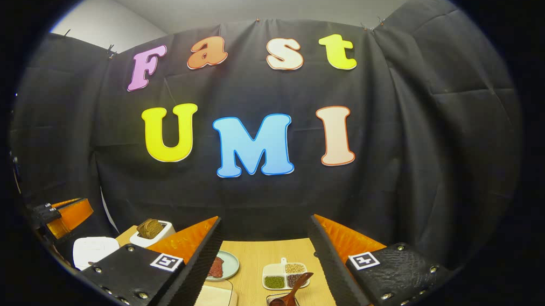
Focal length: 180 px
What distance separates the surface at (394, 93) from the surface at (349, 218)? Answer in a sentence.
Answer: They're about 77.4 cm apart.
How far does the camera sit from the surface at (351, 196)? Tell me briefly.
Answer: 74.0 cm, roughly.
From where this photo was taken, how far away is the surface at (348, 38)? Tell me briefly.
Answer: 76.1 cm, roughly.
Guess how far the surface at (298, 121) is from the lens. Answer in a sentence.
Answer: That's 73.6 cm.
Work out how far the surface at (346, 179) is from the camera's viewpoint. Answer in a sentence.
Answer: That's 73.5 cm.
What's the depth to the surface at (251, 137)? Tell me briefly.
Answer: 72.5 cm from the camera.
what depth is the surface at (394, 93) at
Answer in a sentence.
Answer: I'd estimate 69.7 cm.
